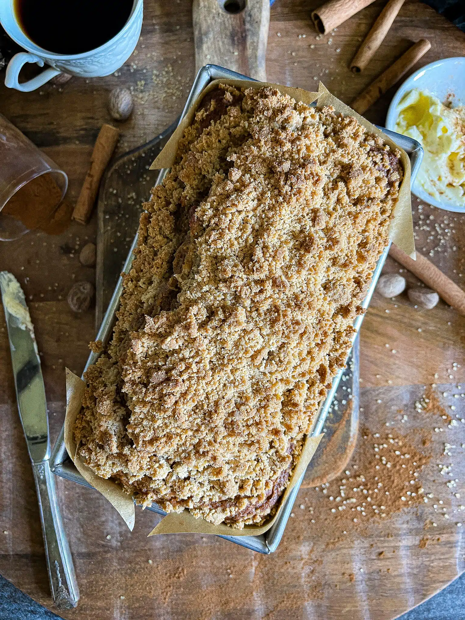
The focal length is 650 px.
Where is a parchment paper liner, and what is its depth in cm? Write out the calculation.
Position in the image: (309, 444)
Edges: (130, 528), (343, 103)
Size in pixels = √((343 - 130)² + (528 - 103)²) = 475 px
Actual size ≈ 25.1 cm
Depth = focal length × actual size / size in pixels = 650 × 25.1 / 475 = 34.3 cm
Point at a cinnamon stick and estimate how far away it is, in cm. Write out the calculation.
Position in the image: (95, 172)
Edges: (79, 221), (111, 125)
Size in pixels = √((111 - 79)² + (221 - 125)²) = 101 px
Actual size ≈ 6.6 cm
Depth = focal length × actual size / size in pixels = 650 × 6.6 / 101 = 42.5 cm
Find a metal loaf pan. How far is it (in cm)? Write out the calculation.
Position in the image: (321, 414)
Edges: (162, 511), (251, 79)
Size in pixels = √((251 - 162)² + (511 - 79)²) = 441 px
Actual size ≈ 24.1 cm
Depth = focal length × actual size / size in pixels = 650 × 24.1 / 441 = 35.5 cm
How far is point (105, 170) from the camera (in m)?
0.427
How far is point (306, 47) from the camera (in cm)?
43.1
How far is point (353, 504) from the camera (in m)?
0.429
